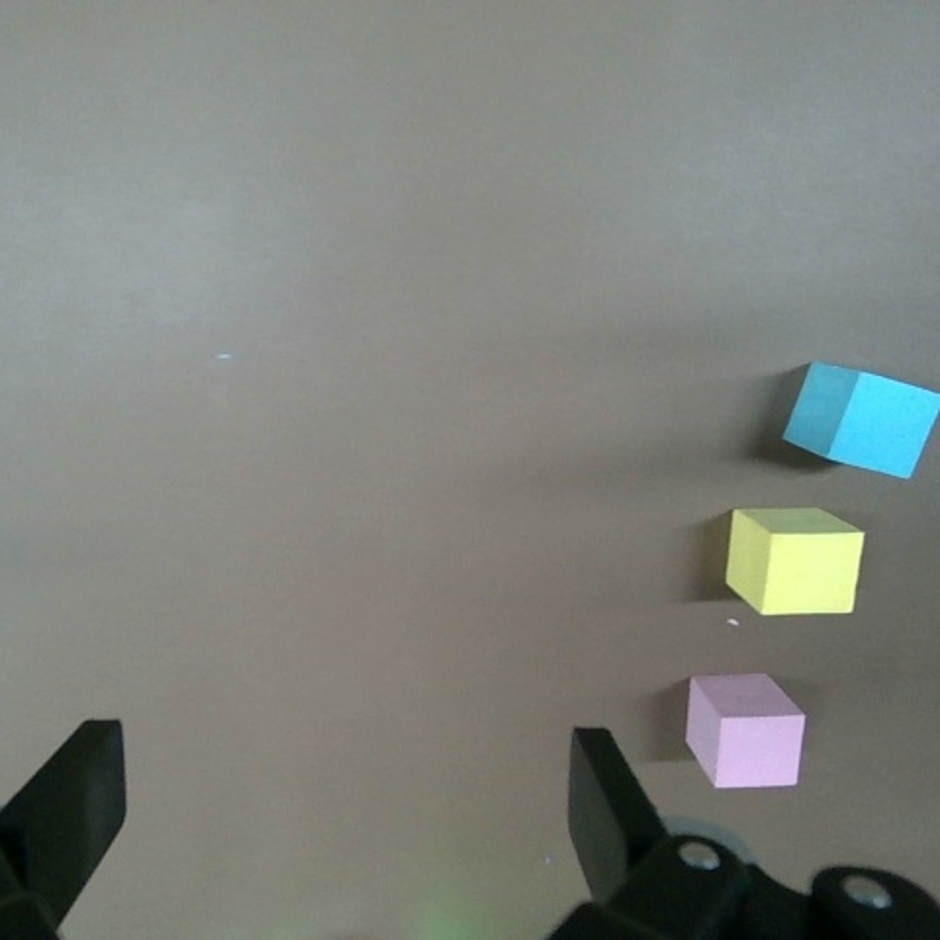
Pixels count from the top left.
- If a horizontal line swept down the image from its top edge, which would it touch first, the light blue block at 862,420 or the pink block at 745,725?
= the light blue block
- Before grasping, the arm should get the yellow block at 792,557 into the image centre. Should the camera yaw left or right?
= right
